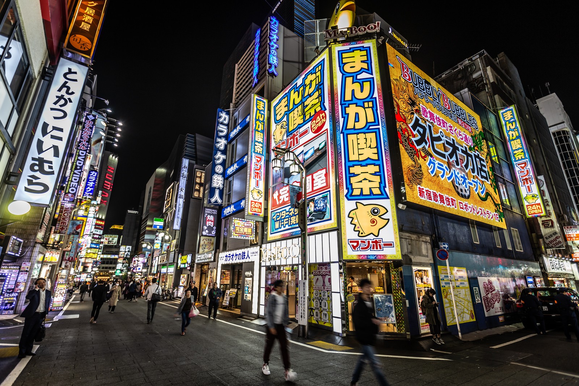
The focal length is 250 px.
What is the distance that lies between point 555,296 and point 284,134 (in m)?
15.6

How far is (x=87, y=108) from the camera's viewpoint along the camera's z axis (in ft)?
69.9

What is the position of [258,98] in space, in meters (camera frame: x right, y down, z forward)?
(-2.49, -7.59, 20.33)

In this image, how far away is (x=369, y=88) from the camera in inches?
520

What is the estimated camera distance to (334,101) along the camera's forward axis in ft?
45.1

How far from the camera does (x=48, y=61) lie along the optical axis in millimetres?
10352

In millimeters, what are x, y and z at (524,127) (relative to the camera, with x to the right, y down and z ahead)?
(27509, -7687, 29547)

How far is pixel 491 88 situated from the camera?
2773cm

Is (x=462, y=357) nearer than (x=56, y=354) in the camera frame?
No

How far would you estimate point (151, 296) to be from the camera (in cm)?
1212

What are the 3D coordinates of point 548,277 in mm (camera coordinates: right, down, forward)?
(22709, 7421, 22172)

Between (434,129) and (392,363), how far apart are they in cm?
1336

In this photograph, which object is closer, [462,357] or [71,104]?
[462,357]

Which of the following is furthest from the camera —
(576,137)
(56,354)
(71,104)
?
(576,137)

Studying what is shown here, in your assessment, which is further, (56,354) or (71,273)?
(71,273)

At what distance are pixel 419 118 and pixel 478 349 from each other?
11403mm

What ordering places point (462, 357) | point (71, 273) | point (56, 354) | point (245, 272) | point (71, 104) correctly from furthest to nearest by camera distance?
1. point (71, 273)
2. point (245, 272)
3. point (71, 104)
4. point (462, 357)
5. point (56, 354)

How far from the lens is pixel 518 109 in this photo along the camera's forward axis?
30578 mm

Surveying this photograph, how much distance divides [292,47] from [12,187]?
2581 centimetres

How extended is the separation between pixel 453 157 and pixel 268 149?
41.0 feet

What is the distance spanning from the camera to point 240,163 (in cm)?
2380

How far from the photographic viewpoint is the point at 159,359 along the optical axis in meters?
6.44

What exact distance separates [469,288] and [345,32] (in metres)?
16.3
